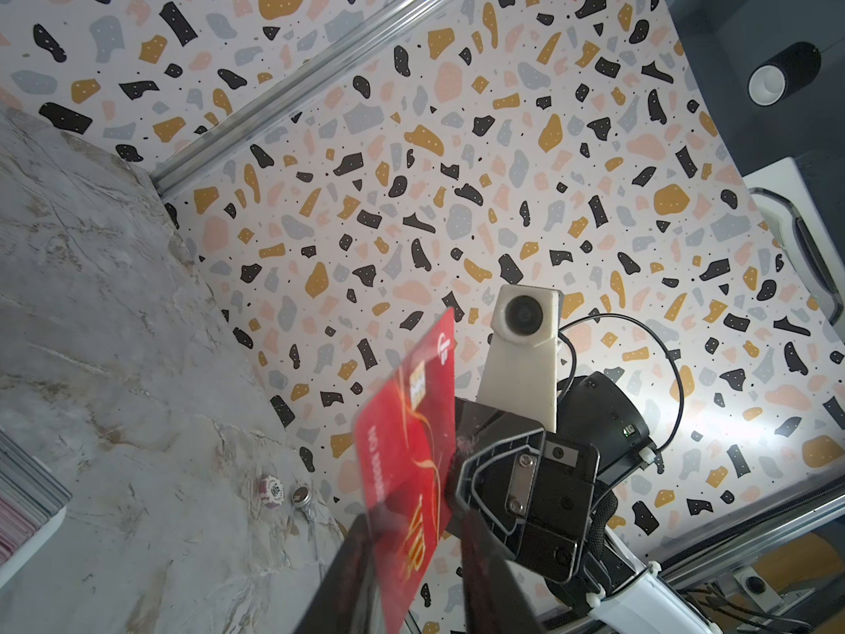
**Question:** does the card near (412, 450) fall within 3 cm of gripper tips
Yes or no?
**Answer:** yes

